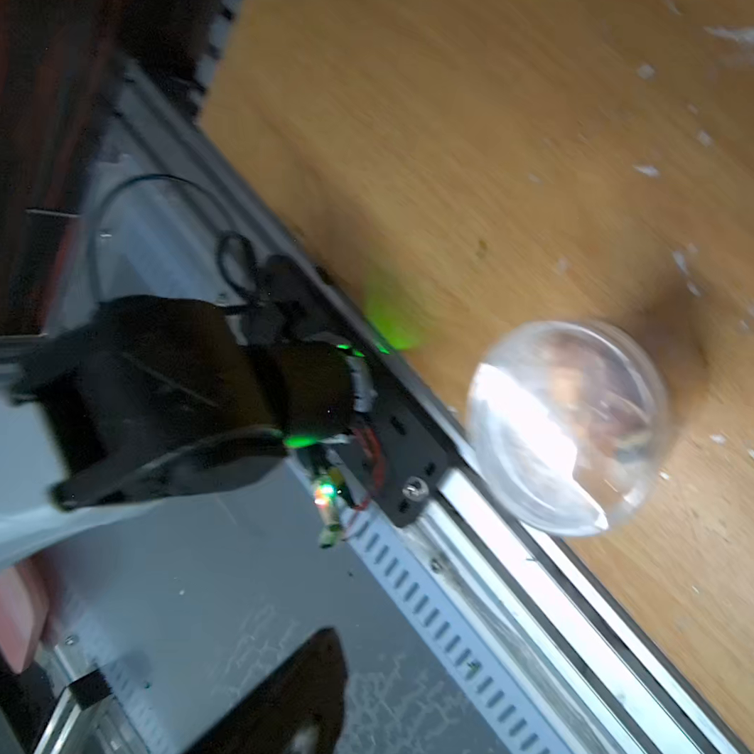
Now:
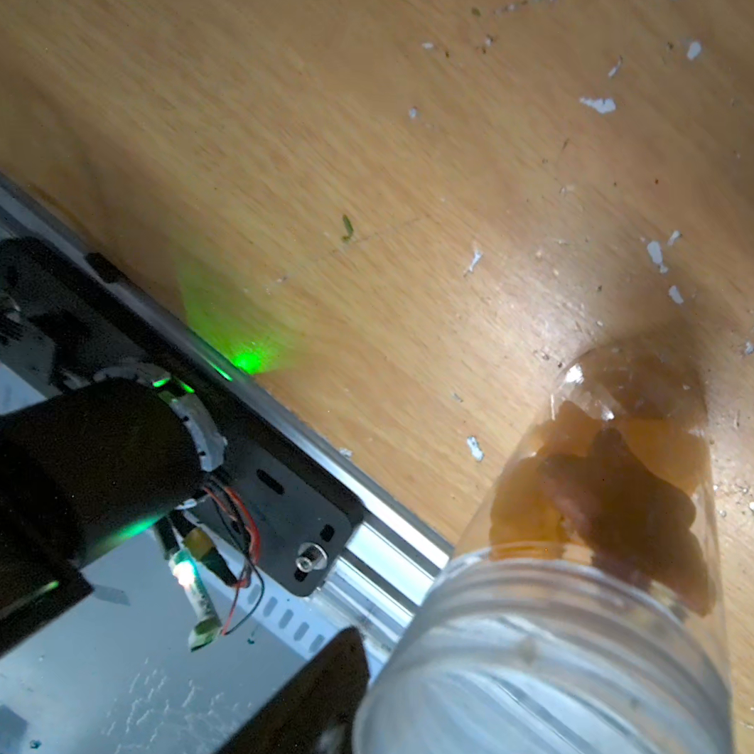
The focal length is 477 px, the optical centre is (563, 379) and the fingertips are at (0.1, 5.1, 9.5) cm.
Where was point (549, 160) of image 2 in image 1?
[614, 204]
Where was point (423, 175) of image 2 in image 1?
[535, 214]
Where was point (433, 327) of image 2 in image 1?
[527, 313]
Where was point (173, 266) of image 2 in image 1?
[364, 274]
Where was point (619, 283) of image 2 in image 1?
[655, 284]
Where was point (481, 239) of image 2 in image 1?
[568, 255]
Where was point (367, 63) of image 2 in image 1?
[508, 150]
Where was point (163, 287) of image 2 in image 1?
[355, 288]
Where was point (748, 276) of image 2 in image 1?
[743, 275]
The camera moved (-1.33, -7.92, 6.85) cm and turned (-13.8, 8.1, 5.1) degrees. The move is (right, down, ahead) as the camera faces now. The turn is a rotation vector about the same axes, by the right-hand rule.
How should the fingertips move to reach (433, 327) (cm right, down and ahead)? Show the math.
Same point in image 1: (527, 313)
Lens distortion: small
With the camera's turn undone = (527, 313) rotated by (13.8, -8.1, -5.1) degrees = (441, 193)
Parallax in y = 193 − 327 = -134 px
Pixels from centre = 193 − 379 = -186 px
Depth = (focal length × move down − pixels from centre × move ahead) ÷ parallax = (477 × (-7.92) − (-186) × 6.85) ÷ (-134) = (-3777.84 − (-1274.1)) ÷ (-134) = -2503.74 ÷ (-134) = 18.7 cm
Right of the camera = (x − centre x) × depth ÷ focal length = (433 − 563) × 18.7 ÷ 477 = -5.1 cm
Down from the camera = (y − centre y) × depth ÷ focal length = (327 − 379) × 18.7 ÷ 477 = -2.0 cm
From the fingertips = (right, down, depth) − fingertips = (-5.1, -2.0, 18.7) − (0.1, 5.1, 9.5) = (-5.2, -7.1, 9.2) cm
Between the fingers? no
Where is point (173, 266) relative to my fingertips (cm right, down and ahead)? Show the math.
Same point in image 1: (364, 274)
Lens distortion: small
With the camera's turn undone = (364, 274) rotated by (13.8, -8.1, -5.1) degrees = (241, 155)
Parallax in y = 155 − 266 = -111 px
Pixels from centre = 155 − 379 = -224 px
Depth = (focal length × move down − pixels from centre × move ahead) ÷ parallax = (477 × (-7.92) − (-224) × 6.85) ÷ (-111) = (-3777.84 − (-1534.4)) ÷ (-111) = -2243.44 ÷ (-111) = 20.2 cm
Right of the camera ≈ -16.6 cm
Down from the camera ≈ -4.5 cm
From the fingertips = (right, down, depth) − fingertips = (-16.6, -4.5, 20.2) − (0.1, 5.1, 9.5) = (-16.7, -9.6, 10.7) cm
Between the fingers? no
